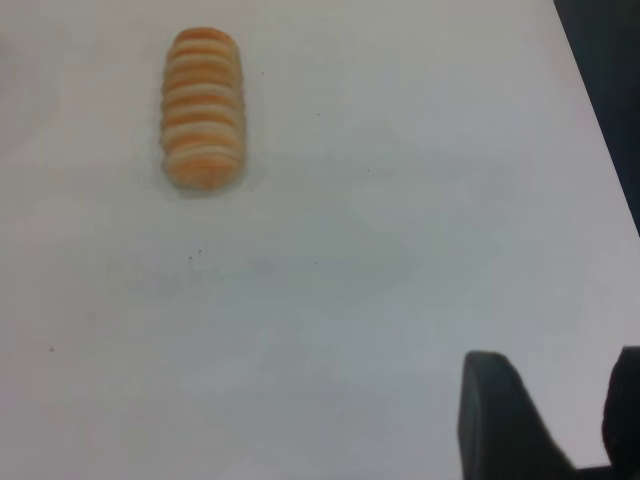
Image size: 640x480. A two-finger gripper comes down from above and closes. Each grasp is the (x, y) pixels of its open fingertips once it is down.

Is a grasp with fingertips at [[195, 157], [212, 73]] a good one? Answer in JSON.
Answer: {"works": false, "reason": "too_narrow"}

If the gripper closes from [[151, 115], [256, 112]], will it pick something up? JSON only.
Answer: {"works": true}

